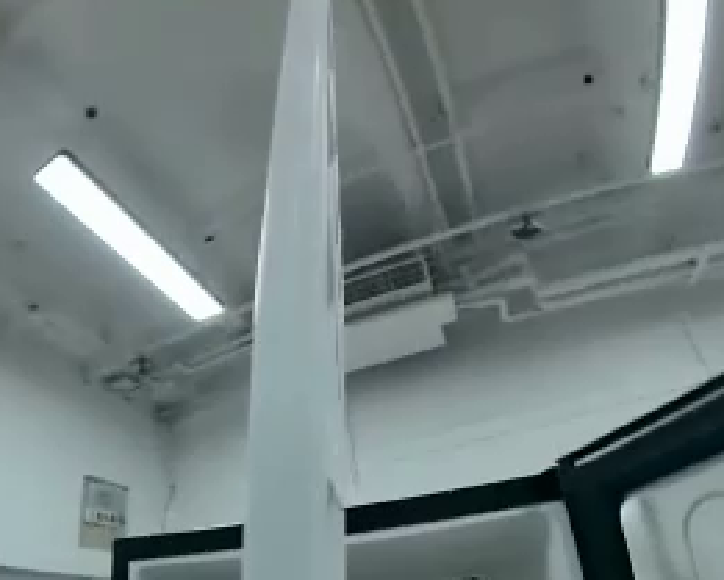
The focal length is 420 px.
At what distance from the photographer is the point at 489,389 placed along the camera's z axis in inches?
110.53

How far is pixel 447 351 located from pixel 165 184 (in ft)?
7.122

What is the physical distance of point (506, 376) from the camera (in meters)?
2.830

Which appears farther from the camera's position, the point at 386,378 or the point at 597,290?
the point at 386,378

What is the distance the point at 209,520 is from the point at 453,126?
126.74 inches

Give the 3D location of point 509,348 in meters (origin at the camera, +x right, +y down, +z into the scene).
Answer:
(1.054, 0.376, 2.953)

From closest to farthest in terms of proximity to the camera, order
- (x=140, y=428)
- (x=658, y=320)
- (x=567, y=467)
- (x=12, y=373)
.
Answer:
(x=567, y=467) < (x=12, y=373) < (x=658, y=320) < (x=140, y=428)

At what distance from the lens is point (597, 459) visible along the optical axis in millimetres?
221

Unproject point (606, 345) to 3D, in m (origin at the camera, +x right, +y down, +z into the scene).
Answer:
(1.699, 0.293, 2.749)

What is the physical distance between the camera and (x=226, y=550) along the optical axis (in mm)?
279

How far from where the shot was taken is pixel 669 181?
108.34 inches

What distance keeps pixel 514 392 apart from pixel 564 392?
0.336 metres

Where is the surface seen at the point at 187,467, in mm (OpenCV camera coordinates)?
(-1533, 1459, 3208)

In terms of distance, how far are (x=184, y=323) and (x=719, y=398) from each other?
3327mm

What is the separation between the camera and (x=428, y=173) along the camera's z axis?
244.0 centimetres

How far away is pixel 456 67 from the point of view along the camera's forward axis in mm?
2374

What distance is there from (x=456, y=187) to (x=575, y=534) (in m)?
2.680

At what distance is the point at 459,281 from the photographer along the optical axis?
9.159 feet

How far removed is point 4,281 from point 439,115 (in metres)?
2.734

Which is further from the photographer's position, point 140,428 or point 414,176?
point 140,428

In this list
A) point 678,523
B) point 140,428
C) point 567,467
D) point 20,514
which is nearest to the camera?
point 678,523

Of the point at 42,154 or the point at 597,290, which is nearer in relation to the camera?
the point at 42,154

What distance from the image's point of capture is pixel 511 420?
103.44 inches
